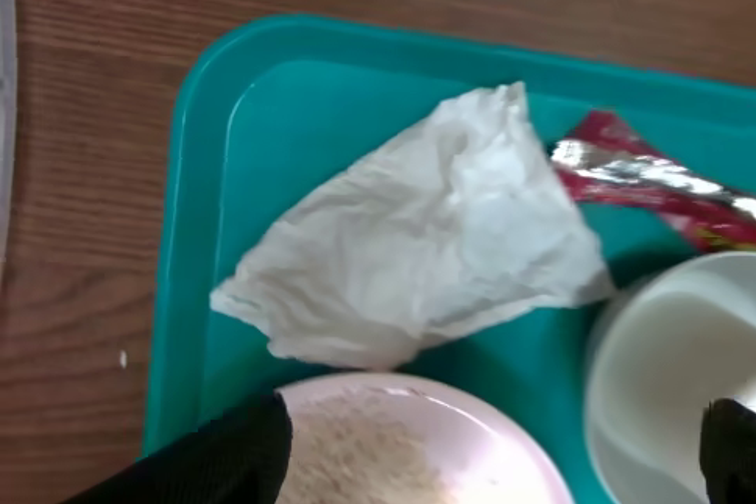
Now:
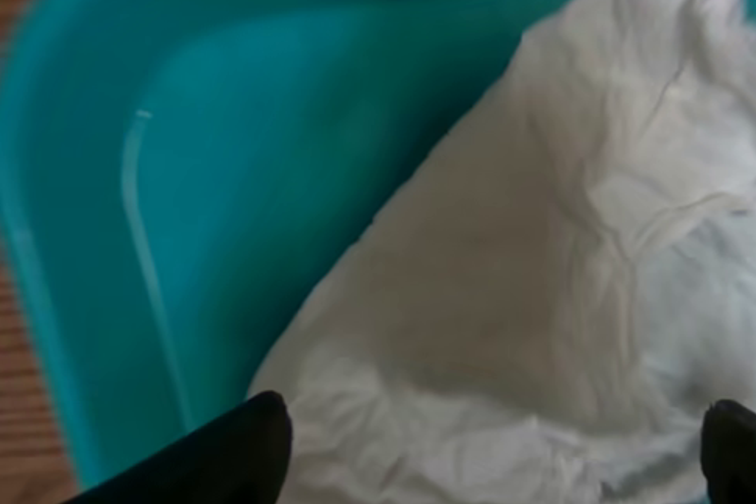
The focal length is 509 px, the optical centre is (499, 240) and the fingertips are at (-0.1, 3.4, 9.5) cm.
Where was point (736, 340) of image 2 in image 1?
[502, 255]
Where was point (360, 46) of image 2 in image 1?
[369, 85]
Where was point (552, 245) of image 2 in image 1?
[432, 188]
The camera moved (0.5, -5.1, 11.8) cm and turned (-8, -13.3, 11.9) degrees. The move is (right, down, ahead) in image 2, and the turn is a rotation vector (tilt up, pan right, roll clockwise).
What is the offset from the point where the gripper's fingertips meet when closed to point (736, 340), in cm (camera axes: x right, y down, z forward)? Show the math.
Match in image 1: (502, 255)
Lens distortion: small
Corrected for the turn = (502, 255) rotated by (8, 13.3, -11.9) degrees = (618, 170)
Disparity in y = 170 - 340 = -170 px
Pixels from centre = 170 - 240 = -70 px
Depth = (focal length * move down - pixels from centre * move ahead) / disparity = (509 * (-5.1) - (-70) * 11.8) / (-170) = (-2595.9 - (-826)) / (-170) = -1769.9 / (-170) = 10.4 cm
Right of the camera = (x - centre x) * depth / focal length = (736 - 499) * 10.4 / 509 = 4.8 cm
Down from the camera = (y - centre y) * depth / focal length = (340 - 240) * 10.4 / 509 = 2.0 cm
Offset = (right, down, depth) - fingertips = (4.8, 2.0, 10.4) - (-0.1, 3.4, 9.5) = (4.9, -1.4, 0.9) cm
If I closed now, would that point be between the fingertips? maybe
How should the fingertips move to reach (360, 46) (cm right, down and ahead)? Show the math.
Match in image 1: (369, 85)
Lens distortion: small
Corrected for the turn = (369, 85) rotated by (8, 13.3, -11.9) degrees = (449, 30)
Disparity in x = 449 - 360 = 89 px
Pixels from centre = 449 - 499 = -50 px
Depth = (focal length * move right - pixels from centre * move ahead) / disparity = (509 * 0.5 - (-50) * 11.8) / 89 = (254.5 - (-590)) / 89 = 844.5 / 89 = 9.5 cm
Right of the camera = (x - centre x) * depth / focal length = (360 - 499) * 9.5 / 509 = -2.6 cm
Down from the camera = (y - centre y) * depth / focal length = (46 - 240) * 9.5 / 509 = -3.6 cm
Offset = (right, down, depth) - fingertips = (-2.6, -3.6, 9.5) - (-0.1, 3.4, 9.5) = (-2.5, -7.0, 0.0) cm
If I closed now, would that point be between the fingertips? no
